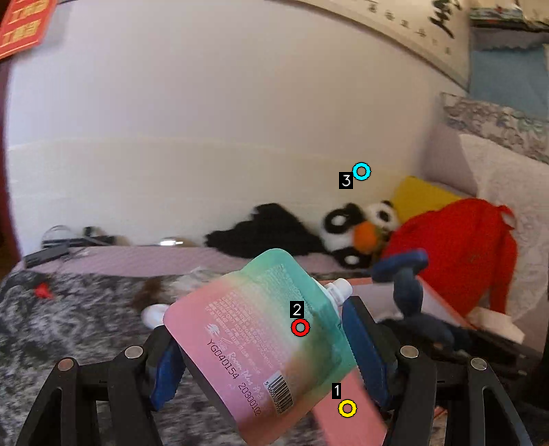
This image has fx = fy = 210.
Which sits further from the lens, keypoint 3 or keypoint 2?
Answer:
keypoint 3
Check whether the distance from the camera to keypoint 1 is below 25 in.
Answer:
yes
